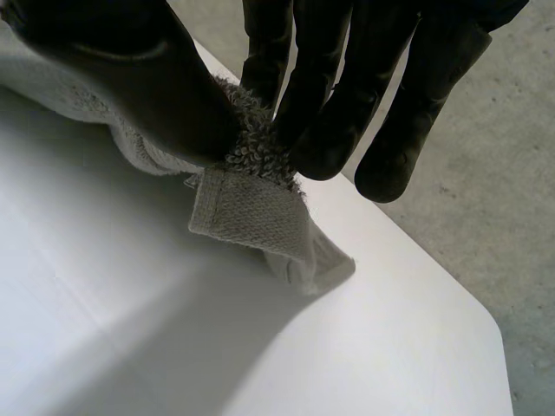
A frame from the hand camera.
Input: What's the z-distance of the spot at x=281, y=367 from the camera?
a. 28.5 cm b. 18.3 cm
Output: a
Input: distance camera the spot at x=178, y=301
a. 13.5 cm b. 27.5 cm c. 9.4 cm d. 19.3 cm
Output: b
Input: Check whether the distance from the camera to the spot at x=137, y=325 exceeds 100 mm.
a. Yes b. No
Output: a
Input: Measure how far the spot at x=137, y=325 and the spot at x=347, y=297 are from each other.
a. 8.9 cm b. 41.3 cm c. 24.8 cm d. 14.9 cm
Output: c
